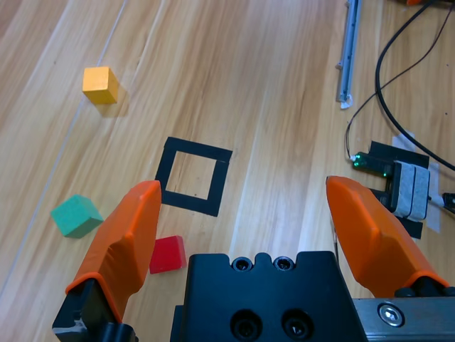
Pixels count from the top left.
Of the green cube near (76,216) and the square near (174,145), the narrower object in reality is the green cube.
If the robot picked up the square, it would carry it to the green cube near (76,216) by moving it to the left in the frame.
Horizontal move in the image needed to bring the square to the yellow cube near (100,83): left.
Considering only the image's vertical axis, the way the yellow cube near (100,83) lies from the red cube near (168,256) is up.
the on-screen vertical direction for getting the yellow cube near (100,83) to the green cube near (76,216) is down
